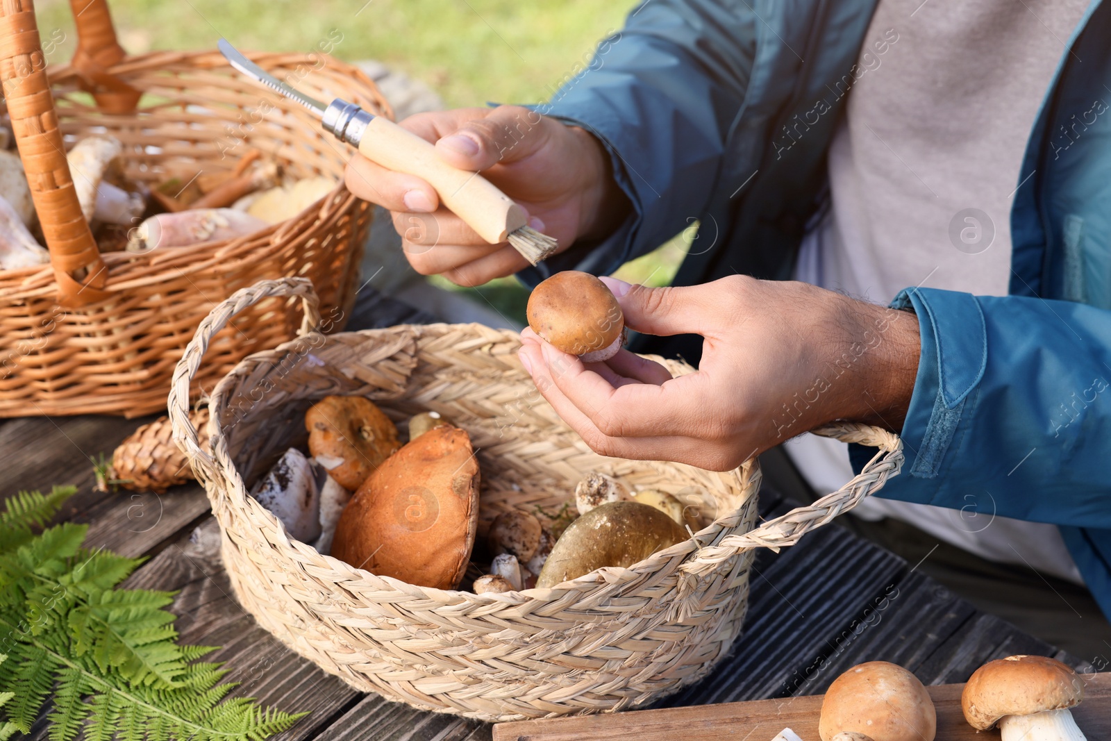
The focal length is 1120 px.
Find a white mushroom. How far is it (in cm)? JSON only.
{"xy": [191, 228], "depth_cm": 68.6}
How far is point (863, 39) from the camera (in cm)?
74.6
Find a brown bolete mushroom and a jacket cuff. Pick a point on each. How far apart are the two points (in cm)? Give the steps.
Brown bolete mushroom: at (416, 512), depth: about 54.9 cm
Jacket cuff: at (938, 383), depth: about 54.0 cm
Offset across the image: about 26.1 cm
Depth offset = 54.9 - 54.0 = 0.9 cm
Straight-line distance = sqrt(offset across the image^2 + depth offset^2) = sqrt(26.1^2 + 0.9^2) = 26.1 cm
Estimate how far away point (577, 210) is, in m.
0.698
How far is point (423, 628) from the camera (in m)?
0.488
